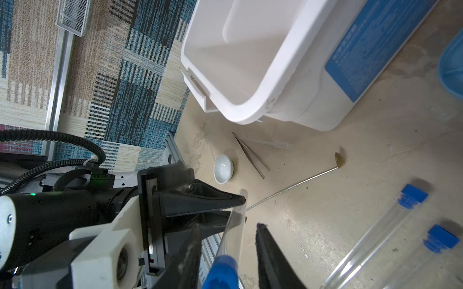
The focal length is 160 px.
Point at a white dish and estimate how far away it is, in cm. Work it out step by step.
Position in the image: (223, 170)
Edge pixels: (223, 154), (223, 183)
Apparent size = 183 − 154 = 29 px
Actual size ≈ 6.5 cm
Depth = focal length × actual size ÷ apparent size = 160 × 6.5 ÷ 29 = 35.9 cm
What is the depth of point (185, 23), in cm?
63.4
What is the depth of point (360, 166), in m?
0.200
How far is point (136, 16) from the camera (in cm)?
56.0
